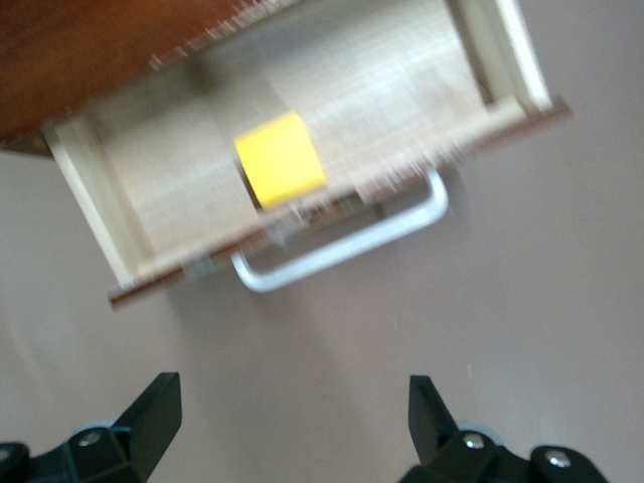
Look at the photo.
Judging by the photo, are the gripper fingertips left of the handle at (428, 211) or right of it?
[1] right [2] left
2
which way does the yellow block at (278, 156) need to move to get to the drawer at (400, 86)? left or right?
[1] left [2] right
2
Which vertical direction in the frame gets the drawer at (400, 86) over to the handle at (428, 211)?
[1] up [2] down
2
